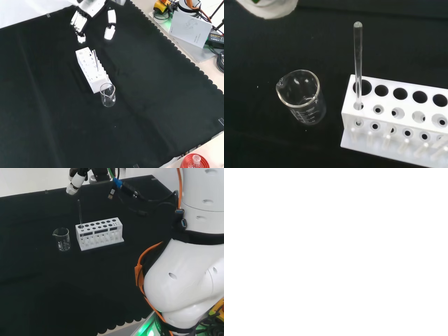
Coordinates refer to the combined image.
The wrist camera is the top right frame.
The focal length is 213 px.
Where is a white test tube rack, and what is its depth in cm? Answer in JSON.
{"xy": [398, 119], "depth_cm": 31.1}
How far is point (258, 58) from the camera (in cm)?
50.4
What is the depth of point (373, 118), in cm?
31.2
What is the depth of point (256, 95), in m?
0.454
